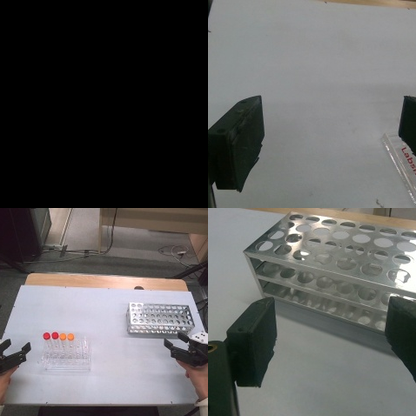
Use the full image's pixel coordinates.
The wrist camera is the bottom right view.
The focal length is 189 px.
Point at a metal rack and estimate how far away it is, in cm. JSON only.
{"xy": [376, 263], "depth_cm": 17.0}
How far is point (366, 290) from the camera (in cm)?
17.7
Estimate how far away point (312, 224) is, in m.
0.226
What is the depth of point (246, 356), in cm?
7.1
